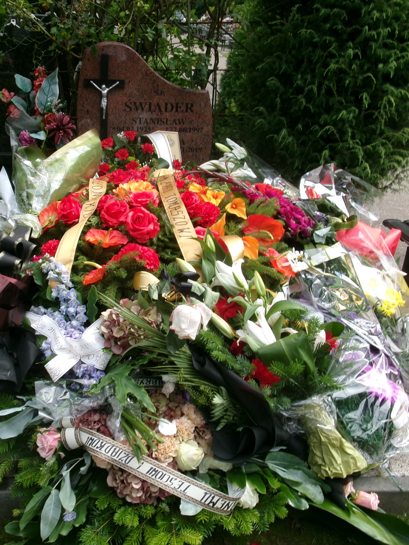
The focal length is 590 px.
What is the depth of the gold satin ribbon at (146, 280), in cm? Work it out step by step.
Endpoints: (133, 280), (159, 280)
Actual size ≈ 9.0 cm
Apparent size = 159 − 133 = 26 px
Depth = focal length × actual size / apparent size = 590 × 9.0 / 26 = 204.2 cm
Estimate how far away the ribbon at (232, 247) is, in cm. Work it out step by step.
Endpoints: (229, 235), (241, 258)
Actual size ≈ 9.0 cm
Apparent size = √((241 − 229)² + (258 − 235)²) = 26 px
Depth = focal length × actual size / apparent size = 590 × 9.0 / 26 = 204.2 cm
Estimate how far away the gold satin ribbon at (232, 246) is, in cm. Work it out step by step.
Endpoints: (229, 235), (241, 258)
Actual size ≈ 9.0 cm
Apparent size = √((241 − 229)² + (258 − 235)²) = 26 px
Depth = focal length × actual size / apparent size = 590 × 9.0 / 26 = 204.2 cm
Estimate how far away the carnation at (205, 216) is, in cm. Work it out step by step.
Endpoints: (194, 214), (220, 214)
Actual size ≈ 9.7 cm
Apparent size = 220 − 194 = 26 px
Depth = focal length × actual size / apparent size = 590 × 9.7 / 26 = 220.1 cm
